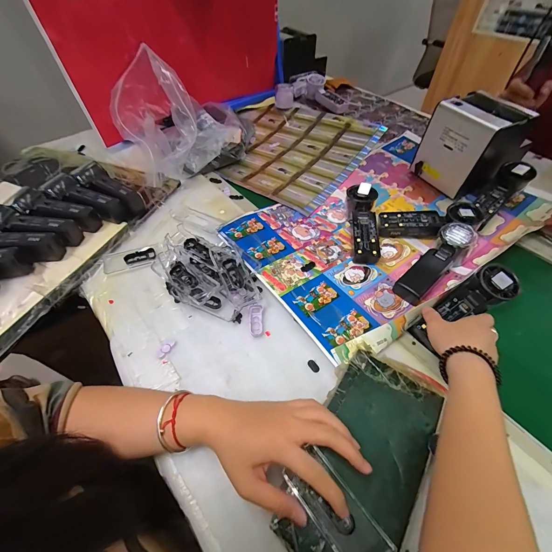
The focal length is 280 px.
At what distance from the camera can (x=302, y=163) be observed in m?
0.703

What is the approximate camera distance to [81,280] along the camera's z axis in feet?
1.486

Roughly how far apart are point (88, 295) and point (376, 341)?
1.447 feet

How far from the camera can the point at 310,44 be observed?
0.939m

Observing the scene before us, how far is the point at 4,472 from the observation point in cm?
19.9

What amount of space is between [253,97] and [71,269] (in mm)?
766

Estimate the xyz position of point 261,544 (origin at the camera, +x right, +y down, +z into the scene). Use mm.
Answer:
(-14, 256, 267)

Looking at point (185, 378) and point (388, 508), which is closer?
point (388, 508)

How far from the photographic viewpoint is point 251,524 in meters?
0.277

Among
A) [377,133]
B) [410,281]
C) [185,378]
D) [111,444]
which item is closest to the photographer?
[111,444]

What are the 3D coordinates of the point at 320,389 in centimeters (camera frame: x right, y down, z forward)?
(5.6, 14.3, 35.3)

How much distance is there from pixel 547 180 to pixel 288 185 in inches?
22.76

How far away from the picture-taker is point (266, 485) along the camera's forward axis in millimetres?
252

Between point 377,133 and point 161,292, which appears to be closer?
point 161,292

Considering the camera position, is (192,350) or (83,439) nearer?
(83,439)

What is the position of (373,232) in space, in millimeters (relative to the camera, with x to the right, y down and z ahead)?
(173, -77, 497)

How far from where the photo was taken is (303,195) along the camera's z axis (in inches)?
24.24

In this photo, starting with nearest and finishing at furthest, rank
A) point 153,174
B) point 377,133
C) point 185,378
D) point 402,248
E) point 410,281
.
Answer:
point 185,378 → point 410,281 → point 402,248 → point 153,174 → point 377,133

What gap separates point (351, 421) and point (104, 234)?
50.3 cm

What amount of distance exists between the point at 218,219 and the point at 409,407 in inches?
16.97

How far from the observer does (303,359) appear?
1.228ft

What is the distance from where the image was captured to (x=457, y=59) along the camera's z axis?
1676mm

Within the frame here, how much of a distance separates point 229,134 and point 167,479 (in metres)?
0.636
